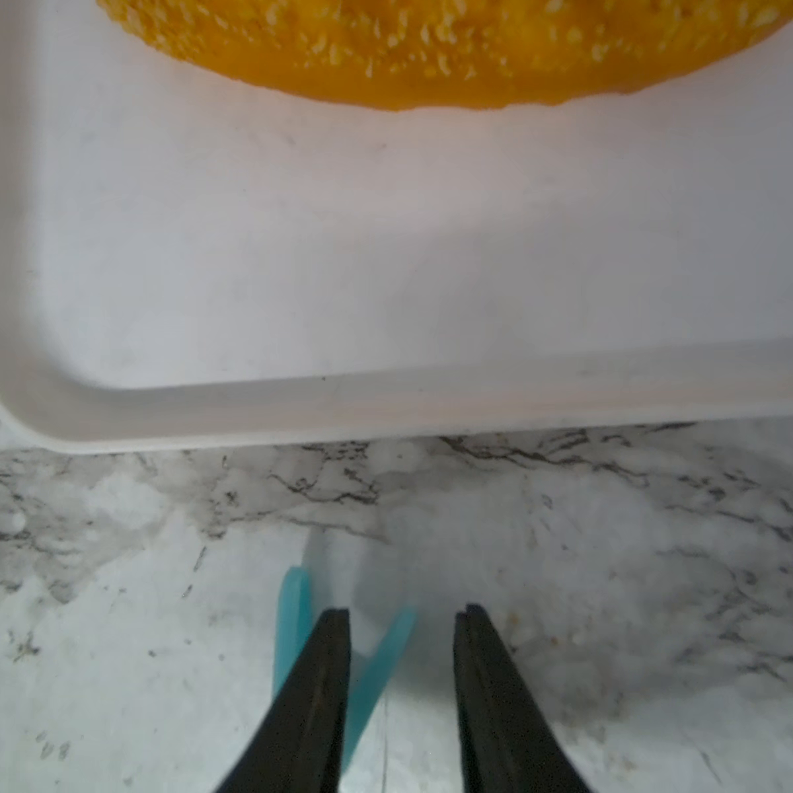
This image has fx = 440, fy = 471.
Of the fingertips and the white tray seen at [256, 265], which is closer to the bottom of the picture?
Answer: The fingertips
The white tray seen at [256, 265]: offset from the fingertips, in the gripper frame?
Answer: 3.8 cm left / 6.3 cm up / 5.0 cm forward
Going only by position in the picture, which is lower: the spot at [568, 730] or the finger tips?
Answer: The spot at [568, 730]
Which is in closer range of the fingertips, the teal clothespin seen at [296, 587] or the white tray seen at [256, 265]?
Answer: The teal clothespin
